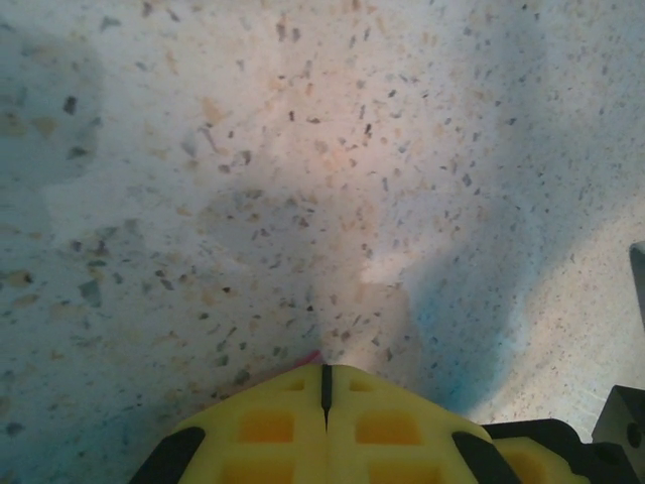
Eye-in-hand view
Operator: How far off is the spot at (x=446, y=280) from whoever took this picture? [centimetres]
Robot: 12.4
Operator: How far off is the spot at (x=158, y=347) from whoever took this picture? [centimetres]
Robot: 6.9
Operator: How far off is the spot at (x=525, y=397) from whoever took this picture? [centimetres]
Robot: 20.0
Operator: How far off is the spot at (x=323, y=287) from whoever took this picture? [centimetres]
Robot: 9.1
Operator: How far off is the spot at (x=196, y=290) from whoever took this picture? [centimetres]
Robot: 7.1
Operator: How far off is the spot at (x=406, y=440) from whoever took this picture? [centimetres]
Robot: 7.0
